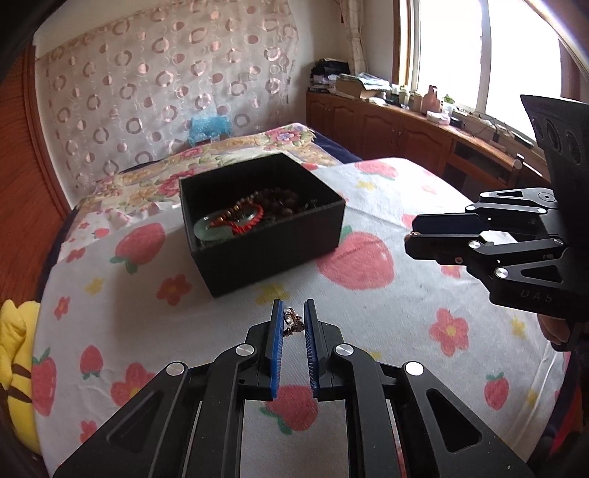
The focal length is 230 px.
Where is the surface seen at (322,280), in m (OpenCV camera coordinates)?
(0.025, 0.027, 0.195)

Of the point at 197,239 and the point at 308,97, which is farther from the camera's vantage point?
the point at 308,97

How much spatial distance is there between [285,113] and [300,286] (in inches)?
85.02

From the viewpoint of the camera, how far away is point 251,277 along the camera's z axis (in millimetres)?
186

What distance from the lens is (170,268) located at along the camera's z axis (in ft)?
0.670

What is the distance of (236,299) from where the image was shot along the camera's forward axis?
0.181 meters

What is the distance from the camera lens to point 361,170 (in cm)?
35.0

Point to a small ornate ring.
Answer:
[293, 322]

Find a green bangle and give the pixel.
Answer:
(217,230)

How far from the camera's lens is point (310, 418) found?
0.116 meters

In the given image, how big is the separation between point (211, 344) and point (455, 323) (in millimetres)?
205

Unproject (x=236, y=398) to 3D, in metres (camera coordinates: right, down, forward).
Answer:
(-0.018, 0.045, 0.056)

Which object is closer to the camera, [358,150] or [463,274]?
[463,274]

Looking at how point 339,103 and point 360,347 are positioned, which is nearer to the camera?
point 360,347

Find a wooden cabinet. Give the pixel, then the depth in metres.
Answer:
[387,129], 1.292 metres

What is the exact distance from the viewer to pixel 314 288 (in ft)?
0.623

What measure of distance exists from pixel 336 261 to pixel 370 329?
7.3cm

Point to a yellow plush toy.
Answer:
(18,368)

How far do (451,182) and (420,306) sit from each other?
137.2cm

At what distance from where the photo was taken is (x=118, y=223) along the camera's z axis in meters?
0.668

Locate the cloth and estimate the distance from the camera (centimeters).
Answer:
[368,331], 16.0 centimeters

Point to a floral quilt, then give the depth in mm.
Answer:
(228,151), 1126 mm

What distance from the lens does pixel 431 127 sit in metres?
0.988
